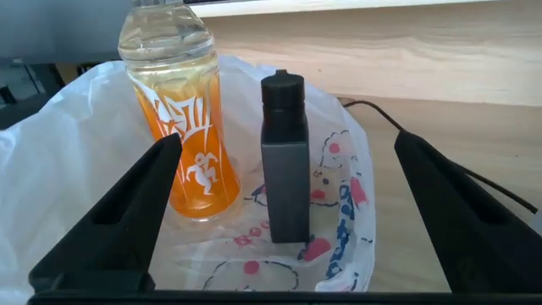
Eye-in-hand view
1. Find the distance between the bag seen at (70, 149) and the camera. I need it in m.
roughly 0.205 metres
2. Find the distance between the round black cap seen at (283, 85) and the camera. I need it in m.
roughly 0.192 metres
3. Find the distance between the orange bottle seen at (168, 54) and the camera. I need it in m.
roughly 0.179 metres
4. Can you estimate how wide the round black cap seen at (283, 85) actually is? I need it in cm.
roughly 3.0 centimetres
